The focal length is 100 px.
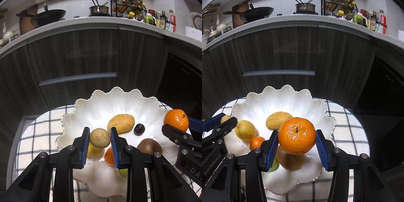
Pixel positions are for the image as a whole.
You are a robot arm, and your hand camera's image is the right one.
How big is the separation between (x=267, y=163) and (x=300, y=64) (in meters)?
0.637

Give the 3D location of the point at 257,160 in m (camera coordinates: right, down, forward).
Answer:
(-0.035, 0.046, 0.058)

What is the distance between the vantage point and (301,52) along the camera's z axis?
0.560m

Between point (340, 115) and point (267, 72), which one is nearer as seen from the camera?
point (340, 115)

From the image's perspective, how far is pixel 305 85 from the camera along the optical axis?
0.730 meters

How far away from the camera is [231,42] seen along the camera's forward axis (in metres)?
0.466

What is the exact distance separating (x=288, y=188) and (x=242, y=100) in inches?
14.68

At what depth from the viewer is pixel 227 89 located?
78.3 centimetres

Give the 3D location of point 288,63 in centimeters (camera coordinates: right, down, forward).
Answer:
(-9.2, -25.7, 62.2)

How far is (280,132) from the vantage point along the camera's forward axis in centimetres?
10.4

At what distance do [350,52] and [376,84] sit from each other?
0.268 meters

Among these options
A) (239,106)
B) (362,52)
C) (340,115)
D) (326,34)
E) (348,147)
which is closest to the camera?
(348,147)

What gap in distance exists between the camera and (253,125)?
22.0cm

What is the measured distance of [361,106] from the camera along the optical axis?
2.248 ft

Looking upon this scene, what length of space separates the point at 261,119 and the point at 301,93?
0.149 metres

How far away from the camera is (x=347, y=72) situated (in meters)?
0.622

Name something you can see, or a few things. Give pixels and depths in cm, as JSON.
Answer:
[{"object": "big mandarin", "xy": [296, 137], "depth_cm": 9.5}, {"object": "lemon", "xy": [245, 130], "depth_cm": 18.7}, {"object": "checked cloth", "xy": [348, 129], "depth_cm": 26.5}, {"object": "brownish fruit", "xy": [291, 161], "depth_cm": 15.5}]

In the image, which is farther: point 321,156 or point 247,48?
point 247,48
